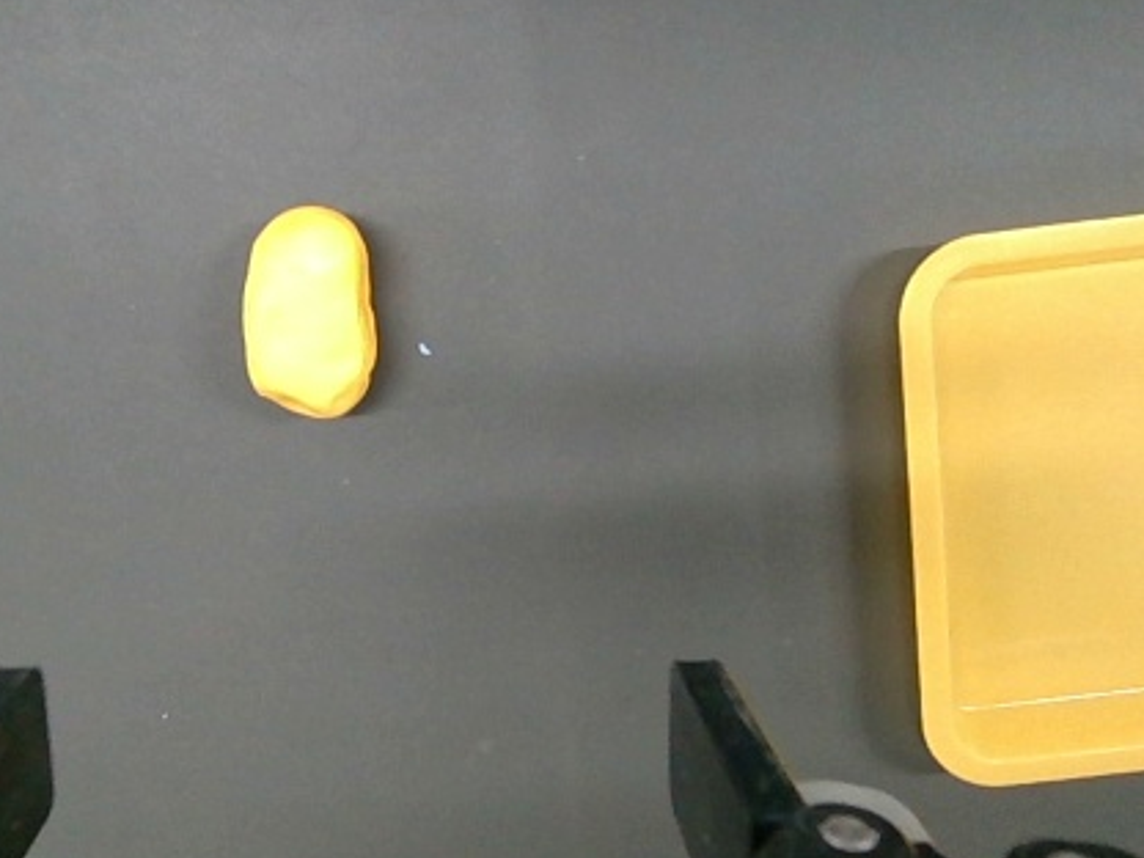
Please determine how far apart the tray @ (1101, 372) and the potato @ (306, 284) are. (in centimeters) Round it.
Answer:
37
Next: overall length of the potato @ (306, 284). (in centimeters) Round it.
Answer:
9
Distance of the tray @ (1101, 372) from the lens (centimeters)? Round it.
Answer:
49
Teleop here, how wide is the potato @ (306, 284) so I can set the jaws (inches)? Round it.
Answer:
2
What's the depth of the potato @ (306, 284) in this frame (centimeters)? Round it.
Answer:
45
